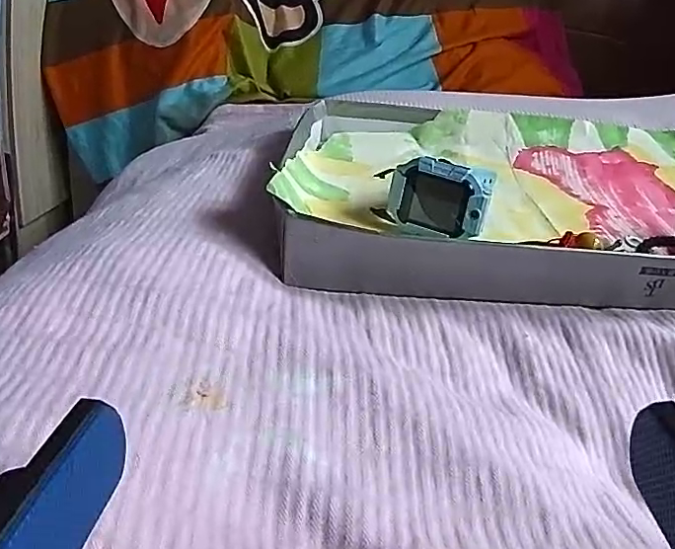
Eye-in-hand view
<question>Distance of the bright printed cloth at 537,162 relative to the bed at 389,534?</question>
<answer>14.8 in.</answer>
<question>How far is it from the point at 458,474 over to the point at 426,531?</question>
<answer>1.1 in.</answer>
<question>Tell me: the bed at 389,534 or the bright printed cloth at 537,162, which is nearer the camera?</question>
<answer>The bed.</answer>
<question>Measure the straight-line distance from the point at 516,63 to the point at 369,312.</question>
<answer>48.2 in.</answer>
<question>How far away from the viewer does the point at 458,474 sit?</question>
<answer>7.2 in.</answer>
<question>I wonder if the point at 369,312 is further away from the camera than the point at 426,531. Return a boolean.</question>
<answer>True</answer>
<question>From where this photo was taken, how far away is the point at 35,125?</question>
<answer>50.9 in.</answer>
